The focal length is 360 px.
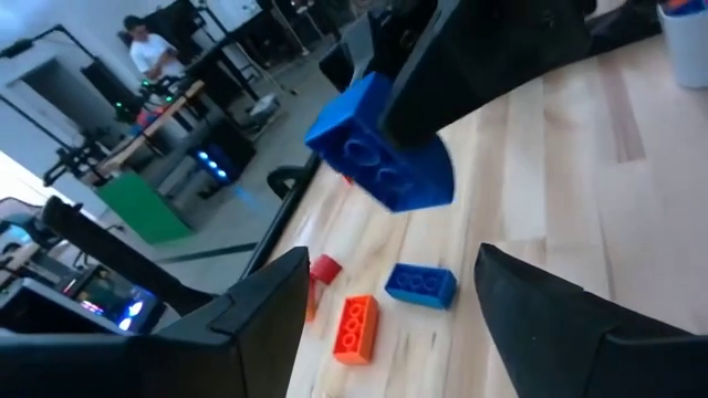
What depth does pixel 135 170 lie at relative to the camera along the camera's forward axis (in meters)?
3.165

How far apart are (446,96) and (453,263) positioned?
0.284 meters

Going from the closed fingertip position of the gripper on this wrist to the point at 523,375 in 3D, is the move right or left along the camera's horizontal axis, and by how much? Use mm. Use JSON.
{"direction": "right", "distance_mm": 28}

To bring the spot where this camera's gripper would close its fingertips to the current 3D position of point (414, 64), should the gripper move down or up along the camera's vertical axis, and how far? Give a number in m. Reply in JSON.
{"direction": "up", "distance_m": 0.061}

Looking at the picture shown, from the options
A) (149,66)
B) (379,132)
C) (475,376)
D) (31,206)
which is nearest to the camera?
(379,132)

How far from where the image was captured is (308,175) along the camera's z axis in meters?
0.682

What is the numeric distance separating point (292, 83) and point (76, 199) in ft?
9.966

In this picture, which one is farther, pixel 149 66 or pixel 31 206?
pixel 149 66

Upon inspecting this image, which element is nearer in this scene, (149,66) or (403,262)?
(403,262)

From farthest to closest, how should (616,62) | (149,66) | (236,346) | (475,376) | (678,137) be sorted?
(149,66) > (616,62) > (678,137) > (475,376) > (236,346)

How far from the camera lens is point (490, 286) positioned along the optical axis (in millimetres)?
94

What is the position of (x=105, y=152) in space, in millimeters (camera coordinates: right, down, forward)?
(-2457, -494, 3469)

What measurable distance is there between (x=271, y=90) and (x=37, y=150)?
9.344ft

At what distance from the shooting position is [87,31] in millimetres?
3919

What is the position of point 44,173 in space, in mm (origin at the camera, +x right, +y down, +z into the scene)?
(-3125, -296, 3547)

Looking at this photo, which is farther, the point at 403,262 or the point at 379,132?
the point at 403,262

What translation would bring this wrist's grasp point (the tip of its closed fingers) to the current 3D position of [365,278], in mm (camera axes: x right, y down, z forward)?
(0, 71, 317)

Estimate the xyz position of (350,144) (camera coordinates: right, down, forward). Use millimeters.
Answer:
(-2, -19, 117)

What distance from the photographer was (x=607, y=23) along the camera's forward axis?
0.460 metres

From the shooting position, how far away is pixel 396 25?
0.175m

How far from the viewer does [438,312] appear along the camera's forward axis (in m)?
0.340

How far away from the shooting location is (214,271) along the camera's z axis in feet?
8.659

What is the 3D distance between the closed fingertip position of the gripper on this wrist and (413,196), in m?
0.031

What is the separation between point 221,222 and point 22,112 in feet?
7.748

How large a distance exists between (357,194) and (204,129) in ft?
11.465

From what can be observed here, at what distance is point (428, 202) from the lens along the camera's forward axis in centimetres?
12.8

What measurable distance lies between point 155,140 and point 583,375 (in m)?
4.141
